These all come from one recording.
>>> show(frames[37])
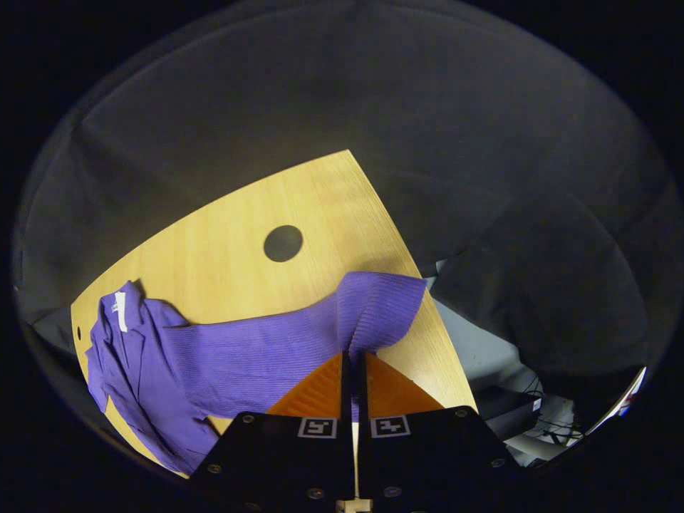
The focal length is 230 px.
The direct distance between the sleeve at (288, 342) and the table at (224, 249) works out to 18.2 centimetres.
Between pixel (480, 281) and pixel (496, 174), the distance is 45.4 centimetres.
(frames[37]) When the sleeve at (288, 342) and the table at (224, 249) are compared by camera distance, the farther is the table.
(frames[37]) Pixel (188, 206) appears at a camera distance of 31.4 centimetres.
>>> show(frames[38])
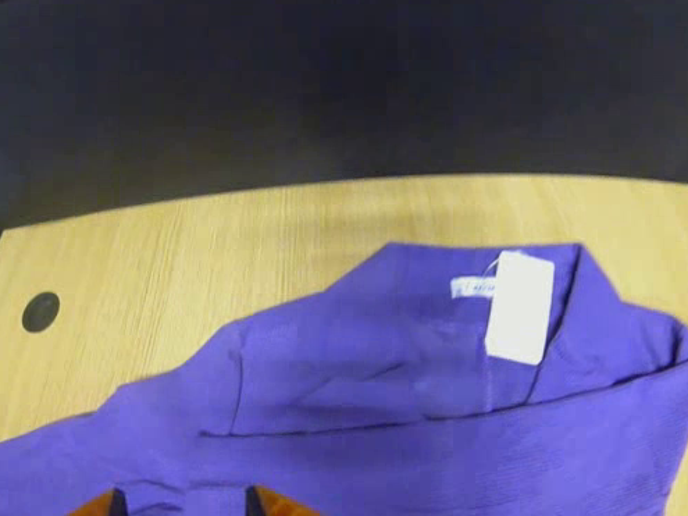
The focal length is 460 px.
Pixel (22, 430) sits 31.4 centimetres from the camera.
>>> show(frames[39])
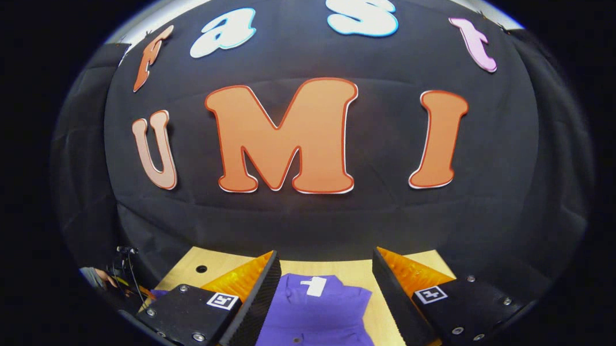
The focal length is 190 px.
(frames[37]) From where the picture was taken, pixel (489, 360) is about 65.3 centimetres away.
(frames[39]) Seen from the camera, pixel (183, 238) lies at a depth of 60.2 centimetres.
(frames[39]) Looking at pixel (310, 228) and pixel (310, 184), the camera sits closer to pixel (310, 184).
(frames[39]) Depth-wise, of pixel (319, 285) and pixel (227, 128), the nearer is pixel (227, 128).
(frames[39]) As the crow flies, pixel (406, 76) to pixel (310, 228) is 51.6 centimetres.
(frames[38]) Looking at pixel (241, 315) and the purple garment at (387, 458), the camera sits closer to the purple garment at (387, 458).
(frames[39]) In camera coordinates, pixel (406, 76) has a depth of 30.6 centimetres.
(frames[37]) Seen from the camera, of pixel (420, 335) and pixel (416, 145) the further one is pixel (416, 145).
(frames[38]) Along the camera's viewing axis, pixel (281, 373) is 33.1 centimetres out.
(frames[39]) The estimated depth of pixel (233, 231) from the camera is 55.4 centimetres.
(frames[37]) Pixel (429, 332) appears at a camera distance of 22.3 centimetres.
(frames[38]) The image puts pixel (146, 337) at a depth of 37.0 centimetres.
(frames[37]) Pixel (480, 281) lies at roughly 66.4 centimetres from the camera.
